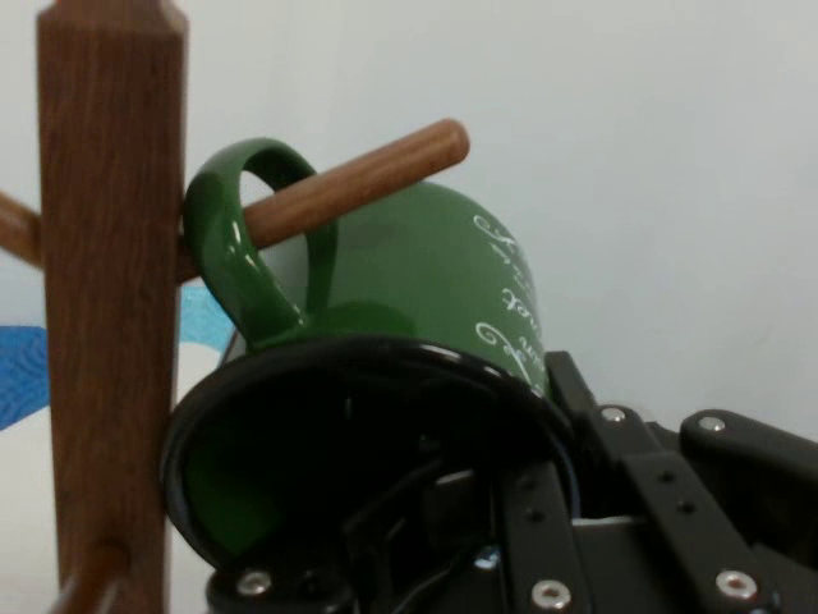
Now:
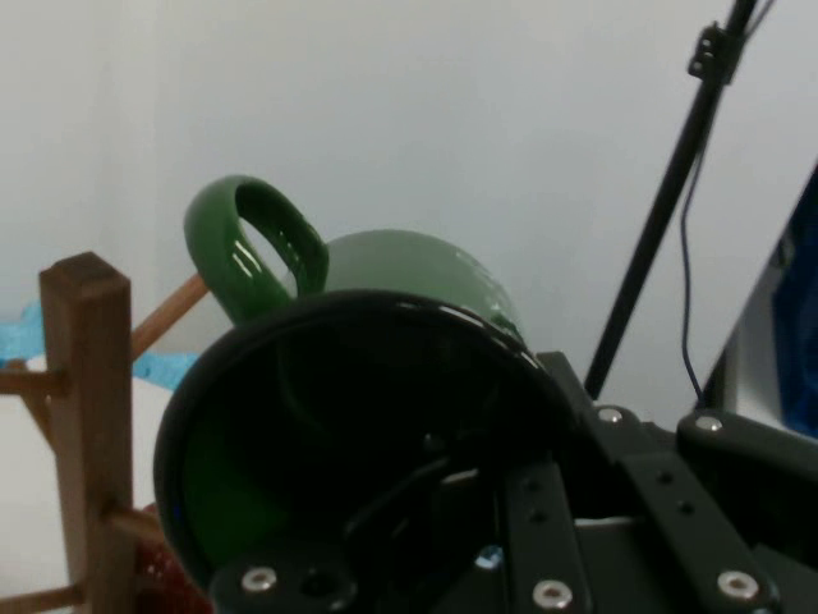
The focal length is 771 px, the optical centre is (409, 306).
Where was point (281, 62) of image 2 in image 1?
[485, 31]
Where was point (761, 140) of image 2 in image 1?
out of view
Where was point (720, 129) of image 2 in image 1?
out of view
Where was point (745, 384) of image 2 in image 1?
out of view
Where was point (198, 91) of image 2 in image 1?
[382, 62]
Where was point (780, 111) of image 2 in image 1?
out of view
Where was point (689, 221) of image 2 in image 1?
out of view
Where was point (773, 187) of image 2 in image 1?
out of view
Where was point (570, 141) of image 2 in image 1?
out of view
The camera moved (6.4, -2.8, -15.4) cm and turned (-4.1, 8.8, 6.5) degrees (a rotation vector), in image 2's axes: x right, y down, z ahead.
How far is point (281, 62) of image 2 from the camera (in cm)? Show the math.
In image 1: (485, 31)
Lens distortion: small
Without the rotation = (485, 31) rotated by (4.1, -8.8, -6.5) degrees = (331, -33)
Disparity in y = -33 − 62 = -95 px
Pixels from centre = -33 − 306 = -339 px
Depth = (focal length × move down − pixels from centre × move ahead) ÷ disparity = (771 × (-2.8) − (-339) × (-15.4)) ÷ (-95) = (-2158.8 − 5220.6) ÷ (-95) = -7379.4 ÷ (-95) = 77.7 cm
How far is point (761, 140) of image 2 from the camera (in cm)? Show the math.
In image 1: out of view, so can't triangulate
Depth by eye ≈ 78.4 cm
